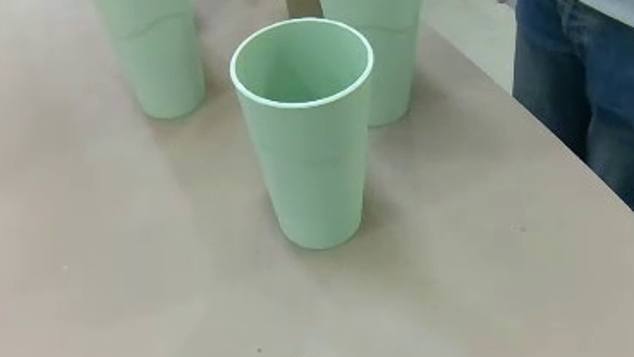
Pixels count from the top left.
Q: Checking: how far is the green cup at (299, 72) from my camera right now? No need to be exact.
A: Approximately 17 in
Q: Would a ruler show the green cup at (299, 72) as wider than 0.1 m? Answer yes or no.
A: No
